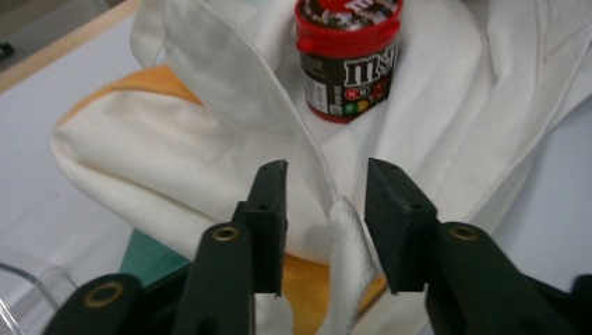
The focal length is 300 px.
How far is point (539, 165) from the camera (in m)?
0.178
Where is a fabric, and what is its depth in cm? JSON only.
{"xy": [490, 71], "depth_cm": 19.9}
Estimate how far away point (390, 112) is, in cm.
17.9
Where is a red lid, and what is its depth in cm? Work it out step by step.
Position in the image: (346, 28)
Edge pixels: (296, 29), (398, 29)
Size in the image = 398 - 296 = 102 px
Physical size: about 5.8 cm
Depth = focal length * physical size / size in the image = 300 * 5.8 / 102 = 17.1 cm
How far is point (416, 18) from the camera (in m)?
0.208
